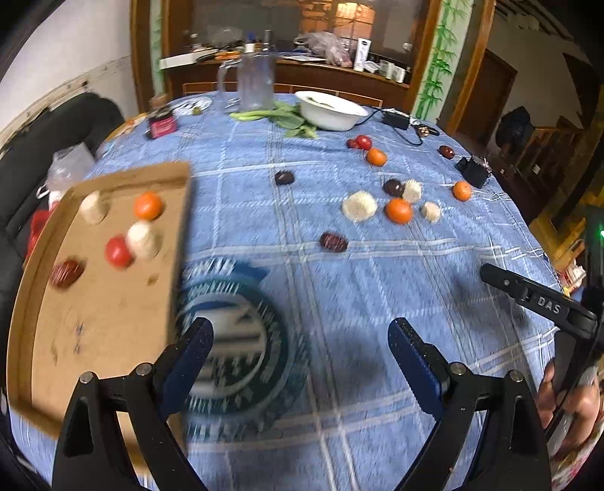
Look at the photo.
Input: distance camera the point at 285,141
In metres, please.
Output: 0.351 m
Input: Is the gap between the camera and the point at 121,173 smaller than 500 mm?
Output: Yes
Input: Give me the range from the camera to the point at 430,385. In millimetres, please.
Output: 64 mm
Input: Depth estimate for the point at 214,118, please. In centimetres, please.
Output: 41.3 cm
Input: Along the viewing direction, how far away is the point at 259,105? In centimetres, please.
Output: 41.6 cm
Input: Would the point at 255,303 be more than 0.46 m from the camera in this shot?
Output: No
